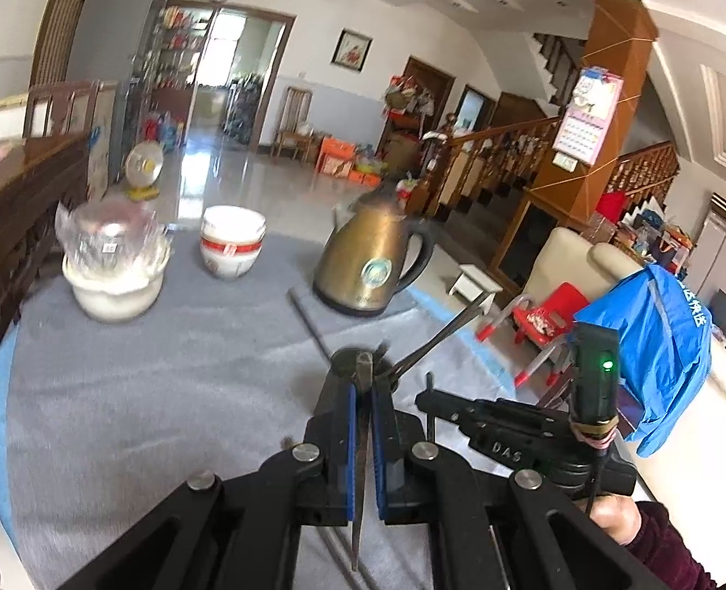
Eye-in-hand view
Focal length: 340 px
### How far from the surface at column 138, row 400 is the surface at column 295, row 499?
38.1 centimeters

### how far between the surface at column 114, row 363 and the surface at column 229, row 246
27.6 centimeters

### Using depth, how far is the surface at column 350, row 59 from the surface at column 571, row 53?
352.2 centimeters

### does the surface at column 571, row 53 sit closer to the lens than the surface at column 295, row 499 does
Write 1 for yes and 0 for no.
0

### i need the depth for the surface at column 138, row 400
32.9 centimeters

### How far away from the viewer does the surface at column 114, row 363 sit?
35.4 centimeters

